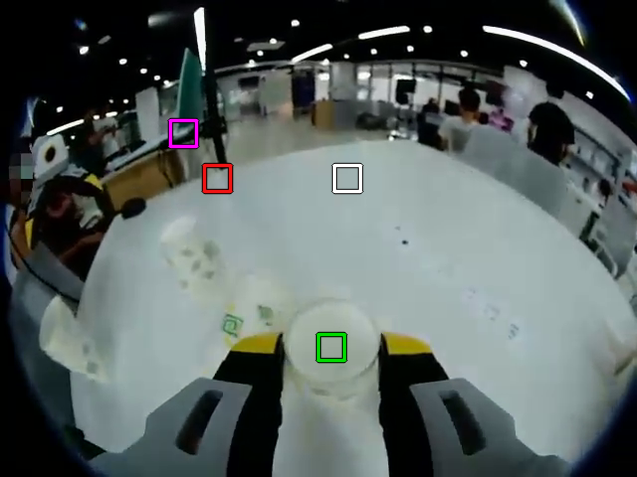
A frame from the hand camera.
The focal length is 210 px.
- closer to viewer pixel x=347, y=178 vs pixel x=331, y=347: pixel x=331, y=347
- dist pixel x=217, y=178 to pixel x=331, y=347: 560 mm
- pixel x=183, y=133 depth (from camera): 413 mm
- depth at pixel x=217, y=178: 503 mm
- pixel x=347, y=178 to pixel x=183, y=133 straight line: 464 mm
